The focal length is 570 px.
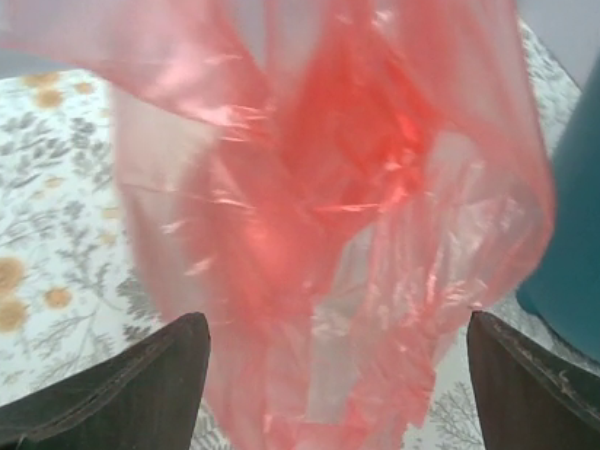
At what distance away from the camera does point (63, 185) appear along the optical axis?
0.561 meters

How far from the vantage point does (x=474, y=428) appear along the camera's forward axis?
43.1cm

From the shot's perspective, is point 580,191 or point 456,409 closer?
point 580,191

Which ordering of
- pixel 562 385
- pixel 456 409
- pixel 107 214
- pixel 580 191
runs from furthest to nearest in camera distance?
pixel 107 214 → pixel 456 409 → pixel 580 191 → pixel 562 385

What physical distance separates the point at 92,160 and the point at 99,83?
0.114 meters

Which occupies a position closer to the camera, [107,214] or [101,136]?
[107,214]

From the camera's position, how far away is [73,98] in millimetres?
634

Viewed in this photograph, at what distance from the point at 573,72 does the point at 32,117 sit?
0.620 m

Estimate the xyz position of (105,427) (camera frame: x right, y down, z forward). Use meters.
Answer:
(-0.029, 0.031, 0.087)

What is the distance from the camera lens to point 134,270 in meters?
0.507

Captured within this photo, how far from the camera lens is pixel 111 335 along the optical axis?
0.470 m

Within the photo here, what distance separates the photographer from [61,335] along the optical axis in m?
0.469

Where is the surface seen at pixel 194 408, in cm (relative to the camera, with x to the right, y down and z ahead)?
(-2.5, 4.4, 13.6)

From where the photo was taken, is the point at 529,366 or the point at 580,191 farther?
the point at 580,191

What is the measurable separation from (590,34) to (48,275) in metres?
0.629

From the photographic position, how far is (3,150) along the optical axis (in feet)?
1.922

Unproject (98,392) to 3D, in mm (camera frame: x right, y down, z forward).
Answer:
(-32, 27, 93)

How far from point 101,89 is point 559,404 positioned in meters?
0.638

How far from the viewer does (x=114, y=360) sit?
0.359 ft

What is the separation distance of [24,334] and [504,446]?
17.50 inches

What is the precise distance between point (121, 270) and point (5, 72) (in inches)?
12.10

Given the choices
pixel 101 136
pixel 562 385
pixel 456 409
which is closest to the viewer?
pixel 562 385

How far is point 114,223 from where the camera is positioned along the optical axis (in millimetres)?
536
